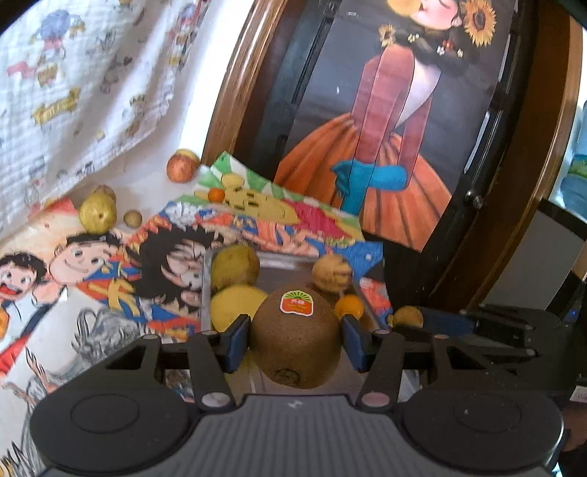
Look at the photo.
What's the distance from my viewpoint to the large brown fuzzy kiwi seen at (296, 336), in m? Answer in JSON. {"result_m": 0.122}
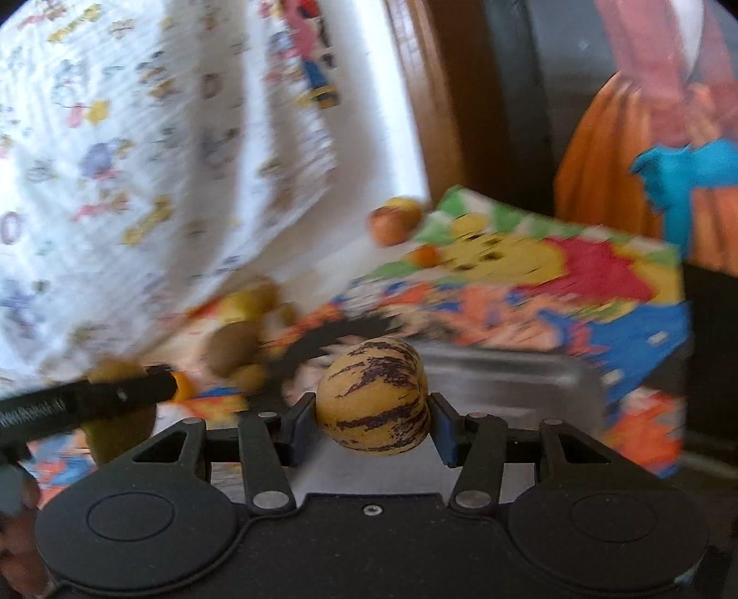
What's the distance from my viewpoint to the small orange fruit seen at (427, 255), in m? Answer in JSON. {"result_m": 0.431}
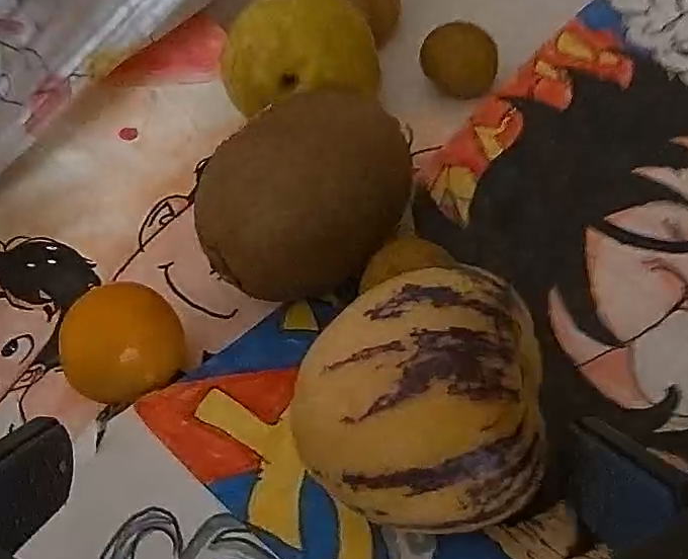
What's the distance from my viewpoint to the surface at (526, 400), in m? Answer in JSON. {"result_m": 0.136}
